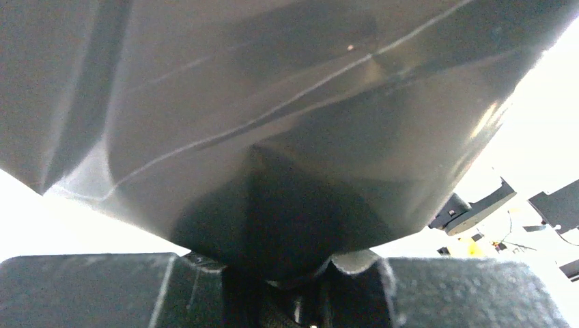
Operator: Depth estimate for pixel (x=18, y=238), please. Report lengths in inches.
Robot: approx. 15.1 in
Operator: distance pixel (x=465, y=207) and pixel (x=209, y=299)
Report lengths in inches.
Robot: approx. 20.1 in
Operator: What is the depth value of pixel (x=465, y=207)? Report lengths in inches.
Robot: approx. 18.2 in
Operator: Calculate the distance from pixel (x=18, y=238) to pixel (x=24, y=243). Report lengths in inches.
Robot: approx. 0.4 in
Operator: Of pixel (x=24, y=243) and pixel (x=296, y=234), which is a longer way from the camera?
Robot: pixel (x=24, y=243)
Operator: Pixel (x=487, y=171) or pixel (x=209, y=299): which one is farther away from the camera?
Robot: pixel (x=487, y=171)
